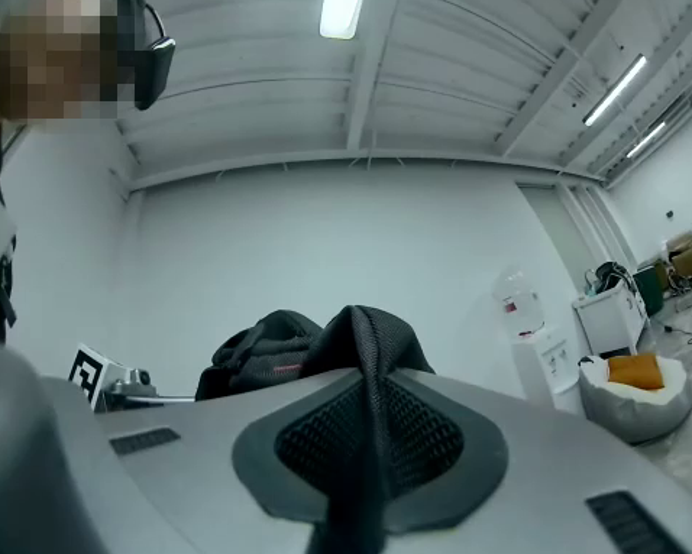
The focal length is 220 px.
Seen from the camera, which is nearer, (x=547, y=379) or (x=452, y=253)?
(x=547, y=379)

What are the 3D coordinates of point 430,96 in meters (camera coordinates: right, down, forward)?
(0.570, -1.308, 1.203)

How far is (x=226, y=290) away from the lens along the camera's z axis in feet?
3.571

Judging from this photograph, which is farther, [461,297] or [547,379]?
[461,297]

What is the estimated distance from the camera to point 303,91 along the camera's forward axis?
1.103m

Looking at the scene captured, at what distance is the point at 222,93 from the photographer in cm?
99.3

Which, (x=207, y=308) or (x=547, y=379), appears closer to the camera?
(x=547, y=379)

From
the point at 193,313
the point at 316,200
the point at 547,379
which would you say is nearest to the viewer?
the point at 547,379

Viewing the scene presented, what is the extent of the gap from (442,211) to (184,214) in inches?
66.88

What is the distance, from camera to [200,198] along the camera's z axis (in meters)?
1.321

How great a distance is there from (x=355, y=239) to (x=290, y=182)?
612mm

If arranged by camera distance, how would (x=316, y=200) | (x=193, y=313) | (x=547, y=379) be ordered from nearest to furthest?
(x=547, y=379) < (x=193, y=313) < (x=316, y=200)

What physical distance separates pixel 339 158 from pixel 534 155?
2115 millimetres

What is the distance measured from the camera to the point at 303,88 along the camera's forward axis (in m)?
1.085

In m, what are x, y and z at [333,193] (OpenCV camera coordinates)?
(-0.087, -0.534, 1.342)

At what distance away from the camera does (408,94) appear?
119.7 cm

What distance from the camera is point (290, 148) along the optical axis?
1371 mm

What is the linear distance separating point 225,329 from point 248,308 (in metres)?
0.150

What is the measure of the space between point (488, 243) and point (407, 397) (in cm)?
145.9

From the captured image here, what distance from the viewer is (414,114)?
1.359m

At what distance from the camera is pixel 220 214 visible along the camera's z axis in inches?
50.06

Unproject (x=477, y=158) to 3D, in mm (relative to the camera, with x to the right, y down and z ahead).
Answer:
(1105, -1027, 1515)

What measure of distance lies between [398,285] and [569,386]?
1002mm
